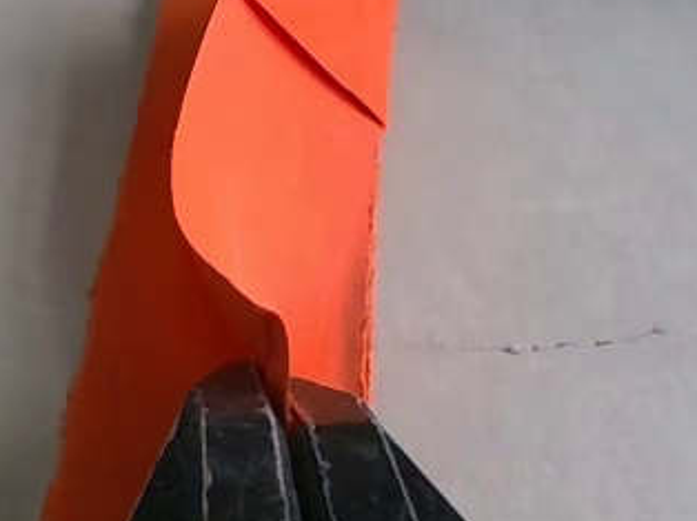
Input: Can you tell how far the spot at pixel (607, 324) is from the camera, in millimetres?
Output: Approximately 136 millimetres
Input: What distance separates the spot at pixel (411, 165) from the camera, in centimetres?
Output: Approximately 14.2 centimetres
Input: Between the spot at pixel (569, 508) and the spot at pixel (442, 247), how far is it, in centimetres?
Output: Approximately 4.1 centimetres
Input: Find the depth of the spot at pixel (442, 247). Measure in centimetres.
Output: Approximately 13.4 centimetres
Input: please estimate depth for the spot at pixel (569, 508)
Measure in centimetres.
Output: Approximately 11.5 centimetres
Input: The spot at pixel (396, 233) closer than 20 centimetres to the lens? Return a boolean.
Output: True
